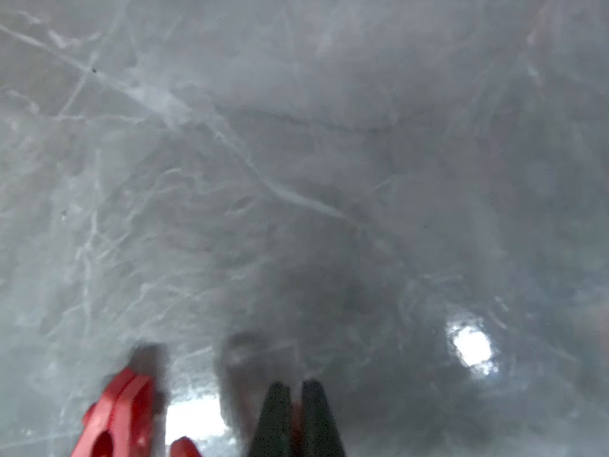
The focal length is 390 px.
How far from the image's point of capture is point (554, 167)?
3.97 inches

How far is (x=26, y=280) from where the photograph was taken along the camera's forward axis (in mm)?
107

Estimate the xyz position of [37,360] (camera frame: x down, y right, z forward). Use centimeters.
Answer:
(3.5, -7.6, 11.1)

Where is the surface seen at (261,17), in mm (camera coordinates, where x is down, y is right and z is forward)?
(-52, -11, 96)

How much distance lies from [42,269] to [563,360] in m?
0.141

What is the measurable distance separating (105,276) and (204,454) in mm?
54

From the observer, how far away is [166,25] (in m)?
0.096

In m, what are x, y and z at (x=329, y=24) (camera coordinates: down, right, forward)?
(-0.049, 0.006, 0.096)

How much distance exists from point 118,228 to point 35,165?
0.094 ft

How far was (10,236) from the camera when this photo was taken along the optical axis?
4.14 inches

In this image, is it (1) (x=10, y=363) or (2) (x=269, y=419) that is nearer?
(2) (x=269, y=419)

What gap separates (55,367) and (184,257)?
49 millimetres

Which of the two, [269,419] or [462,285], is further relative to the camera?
[462,285]

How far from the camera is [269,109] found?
99 millimetres

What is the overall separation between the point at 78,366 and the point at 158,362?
2.3 centimetres

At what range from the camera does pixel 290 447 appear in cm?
7.7

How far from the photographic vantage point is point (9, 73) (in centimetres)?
9.8

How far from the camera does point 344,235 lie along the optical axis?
104mm

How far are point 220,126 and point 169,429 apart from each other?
0.262 ft

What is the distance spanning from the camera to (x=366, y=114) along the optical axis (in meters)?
0.099
